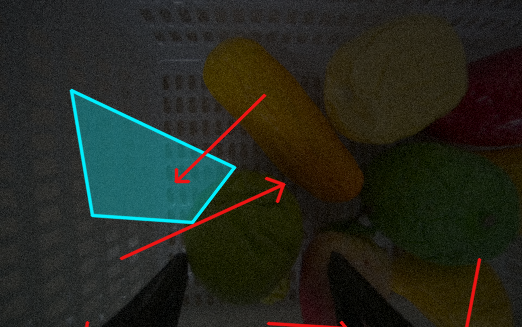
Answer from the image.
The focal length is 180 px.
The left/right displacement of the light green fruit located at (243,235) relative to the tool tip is 0.6 cm left.
